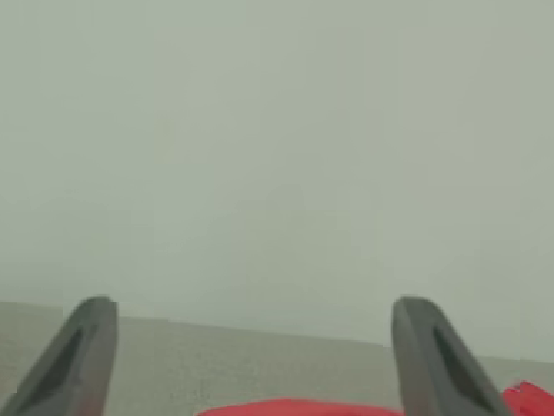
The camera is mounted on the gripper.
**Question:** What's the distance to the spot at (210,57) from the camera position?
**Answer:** 23.3 inches

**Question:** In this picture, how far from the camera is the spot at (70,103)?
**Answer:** 22.8 inches

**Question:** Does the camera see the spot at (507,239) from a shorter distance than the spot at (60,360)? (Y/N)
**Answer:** N

